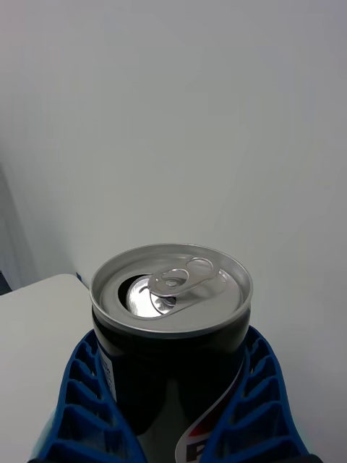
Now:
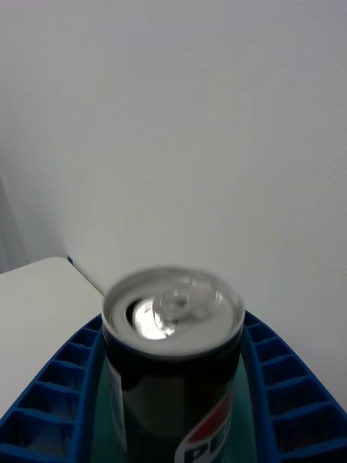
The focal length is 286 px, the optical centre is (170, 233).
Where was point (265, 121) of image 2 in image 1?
[263, 151]
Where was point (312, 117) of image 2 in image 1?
[307, 149]
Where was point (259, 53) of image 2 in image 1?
[255, 88]
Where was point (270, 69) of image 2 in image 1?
[266, 103]
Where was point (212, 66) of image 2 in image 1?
[211, 98]
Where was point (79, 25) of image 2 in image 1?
[86, 56]
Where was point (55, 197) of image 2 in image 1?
[63, 214]
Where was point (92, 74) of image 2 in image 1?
[99, 101]
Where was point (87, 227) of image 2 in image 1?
[95, 245]
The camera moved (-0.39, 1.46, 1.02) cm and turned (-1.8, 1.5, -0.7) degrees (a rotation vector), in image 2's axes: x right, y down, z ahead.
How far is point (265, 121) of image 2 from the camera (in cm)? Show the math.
Same point in image 1: (263, 151)
Lens distortion: small
With the camera's turn undone = (263, 151) rotated by (1.8, -1.5, 0.7) degrees = (257, 143)
Disparity in y = 143 - 121 = 22 px
Pixels from centre = 143 - 233 = -90 px
Depth = (focal length × move down - pixels from centre × move ahead) / disparity = (286 × 1.46 - (-90) × 1.02) / 22 = (417.56 - (-91.8)) / 22 = 509.36 / 22 = 23.2 cm
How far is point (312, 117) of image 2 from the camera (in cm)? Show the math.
Same point in image 1: (307, 149)
Lens distortion: small
With the camera's turn undone = (307, 149) rotated by (1.8, -1.5, 0.7) degrees = (300, 142)
Disparity in y = 142 - 117 = 25 px
Pixels from centre = 142 - 233 = -91 px
Depth = (focal length × move down - pixels from centre × move ahead) / disparity = (286 × 1.46 - (-91) × 1.02) / 25 = (417.56 - (-92.82)) / 25 = 510.38 / 25 = 20.4 cm
